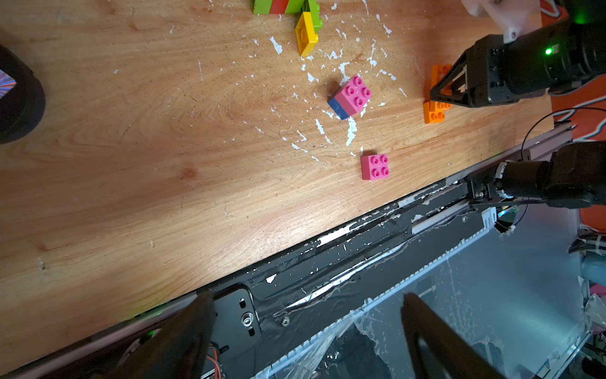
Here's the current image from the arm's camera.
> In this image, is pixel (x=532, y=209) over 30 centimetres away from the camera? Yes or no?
Yes.
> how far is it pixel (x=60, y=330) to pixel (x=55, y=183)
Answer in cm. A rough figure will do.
13 centimetres.
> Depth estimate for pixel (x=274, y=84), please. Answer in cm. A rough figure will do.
26 centimetres.
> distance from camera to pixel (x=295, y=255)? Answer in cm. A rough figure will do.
27 centimetres.
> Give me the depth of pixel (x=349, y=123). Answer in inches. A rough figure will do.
12 inches.
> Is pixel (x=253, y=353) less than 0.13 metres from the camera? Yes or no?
No.
